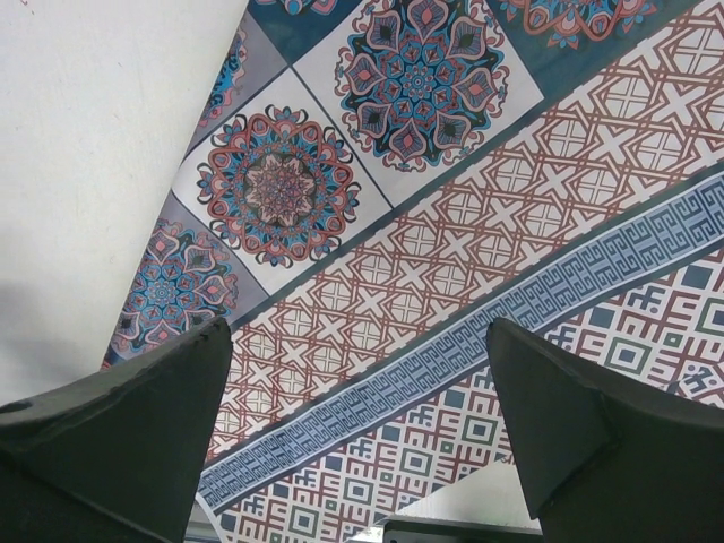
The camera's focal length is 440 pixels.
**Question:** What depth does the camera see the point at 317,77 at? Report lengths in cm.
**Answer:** ~27.3 cm.

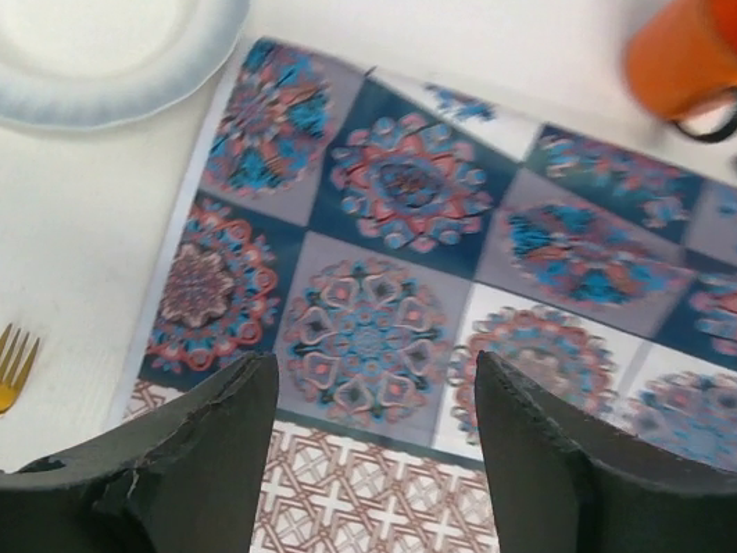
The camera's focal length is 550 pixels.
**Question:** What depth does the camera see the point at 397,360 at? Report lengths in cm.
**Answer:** ~35.3 cm.

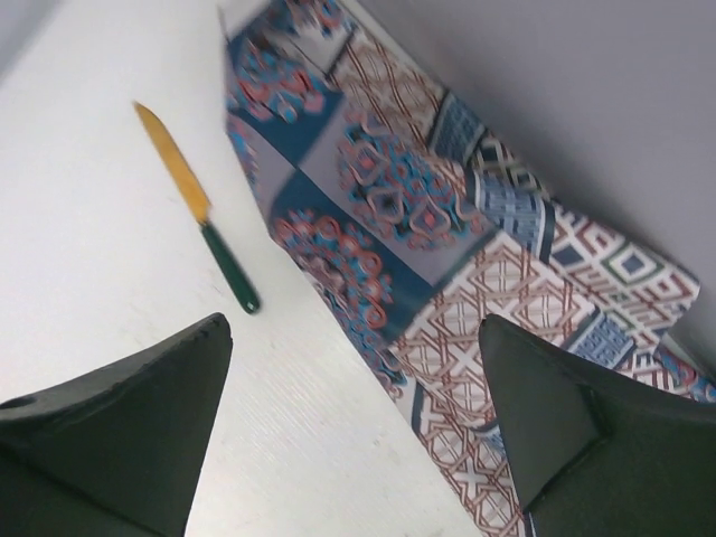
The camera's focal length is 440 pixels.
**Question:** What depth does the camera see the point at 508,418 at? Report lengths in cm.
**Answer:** ~12.1 cm.

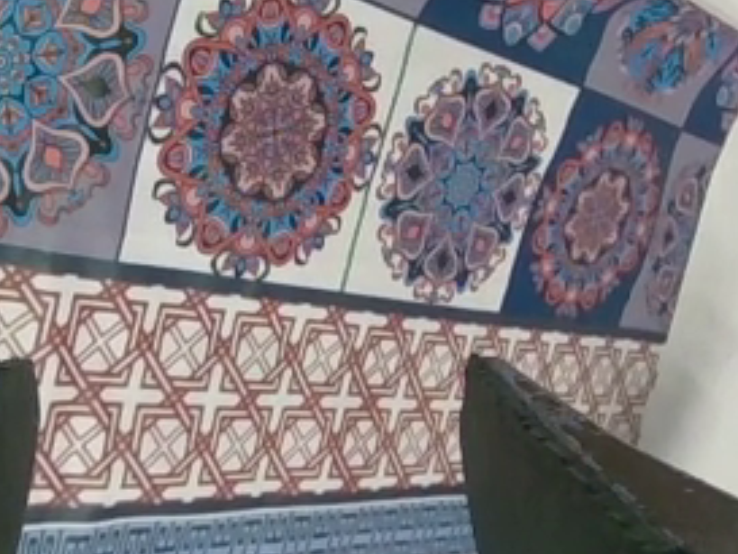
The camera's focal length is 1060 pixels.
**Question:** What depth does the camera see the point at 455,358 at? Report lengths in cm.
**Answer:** ~51.6 cm.

